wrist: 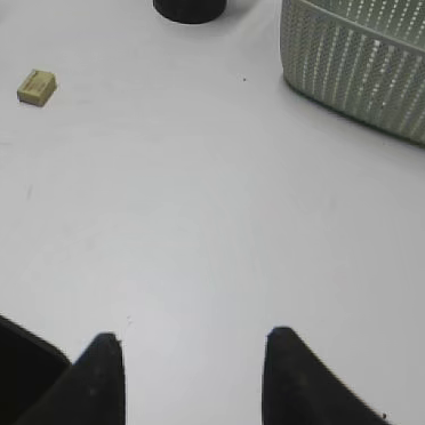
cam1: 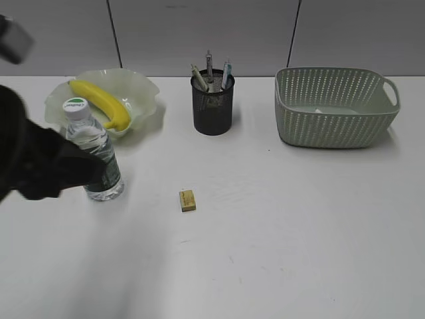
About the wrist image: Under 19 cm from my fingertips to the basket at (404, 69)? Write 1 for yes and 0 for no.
0
